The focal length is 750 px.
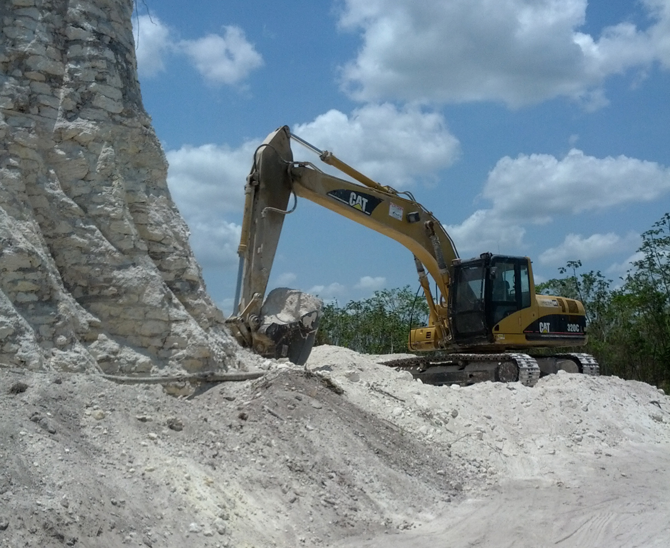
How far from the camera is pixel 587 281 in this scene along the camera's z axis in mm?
27031

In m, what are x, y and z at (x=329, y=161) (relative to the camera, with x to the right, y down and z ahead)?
(-0.09, -2.04, 13.70)

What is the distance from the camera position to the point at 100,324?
24.5ft

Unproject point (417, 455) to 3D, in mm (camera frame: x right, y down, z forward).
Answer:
(939, 2073, 8617)

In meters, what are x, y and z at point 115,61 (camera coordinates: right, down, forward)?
(-2.44, -2.36, 8.40)

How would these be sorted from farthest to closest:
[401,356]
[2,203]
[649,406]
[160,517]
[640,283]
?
[640,283] → [401,356] → [649,406] → [2,203] → [160,517]

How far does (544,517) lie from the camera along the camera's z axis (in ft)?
24.2

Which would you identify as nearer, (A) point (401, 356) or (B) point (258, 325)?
(B) point (258, 325)

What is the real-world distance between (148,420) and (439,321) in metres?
10.0

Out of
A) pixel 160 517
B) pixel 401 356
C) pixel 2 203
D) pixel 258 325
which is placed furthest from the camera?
pixel 401 356

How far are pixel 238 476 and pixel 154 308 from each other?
79.7 inches

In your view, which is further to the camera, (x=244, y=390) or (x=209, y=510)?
(x=244, y=390)

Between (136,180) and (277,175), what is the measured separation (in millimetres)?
4430

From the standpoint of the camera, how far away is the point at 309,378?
28.8 ft

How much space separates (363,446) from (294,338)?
3351 mm

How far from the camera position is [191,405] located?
24.7ft

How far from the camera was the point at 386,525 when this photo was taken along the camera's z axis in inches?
270

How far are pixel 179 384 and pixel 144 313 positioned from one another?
0.81 meters

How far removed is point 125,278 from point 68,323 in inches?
33.1

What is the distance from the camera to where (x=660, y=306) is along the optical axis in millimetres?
23188

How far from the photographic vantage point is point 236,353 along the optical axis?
9.12 metres

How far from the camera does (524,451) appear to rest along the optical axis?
10281 millimetres
